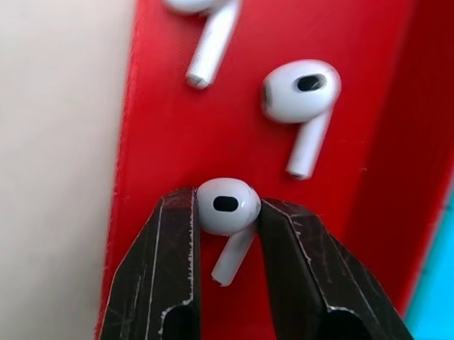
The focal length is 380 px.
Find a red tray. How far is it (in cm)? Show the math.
Position in the image: (349, 10)
Edges: (120, 143), (445, 188)
Size in pixels = √((445 - 120)² + (188 - 143)²) = 328 px
Actual size ≈ 7.5 cm
Depth = focal length · actual size / size in pixels = 380 · 7.5 / 328 = 8.7 cm
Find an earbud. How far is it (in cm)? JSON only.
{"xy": [301, 89], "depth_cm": 8.9}
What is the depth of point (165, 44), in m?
0.09
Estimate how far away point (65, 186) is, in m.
0.09
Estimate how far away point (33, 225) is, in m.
0.10
